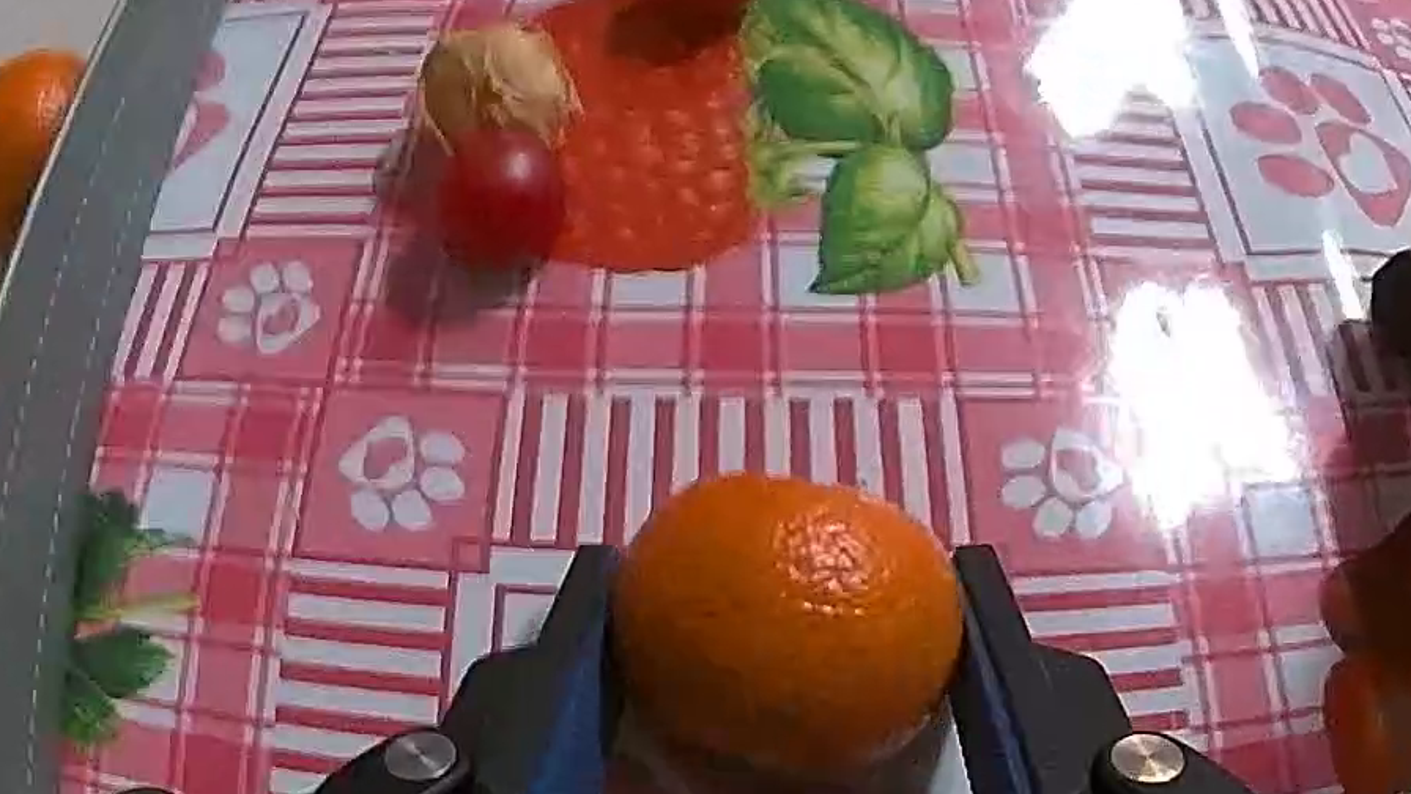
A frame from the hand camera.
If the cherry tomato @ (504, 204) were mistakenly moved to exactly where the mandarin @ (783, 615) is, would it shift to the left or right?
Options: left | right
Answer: right
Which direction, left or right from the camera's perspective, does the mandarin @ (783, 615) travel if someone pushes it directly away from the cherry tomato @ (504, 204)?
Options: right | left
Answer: right
